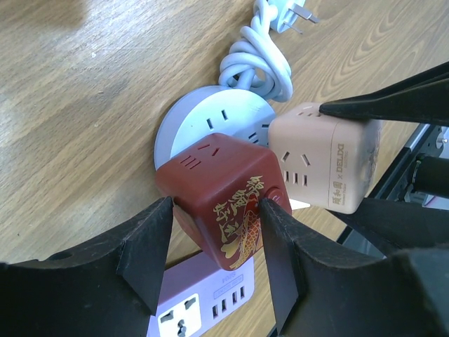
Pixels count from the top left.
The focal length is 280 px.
(1) Would the lens need a longer focus distance for the purple power strip seen at x=223, y=291 than for the red cube socket?
Solution: yes
(2) Suppose the plug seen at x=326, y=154 leans over sideways onto the round white power strip seen at x=237, y=112. Which side of the plug should be propped, left or right, camera's view?
Solution: left
(3) Which vertical rule-of-thirds line is the plug nearer to: left or right?
Solution: right
(4) Is the sign of range_to(the purple power strip seen at x=223, y=291) minus range_to(the red cube socket) positive or negative?
Solution: positive
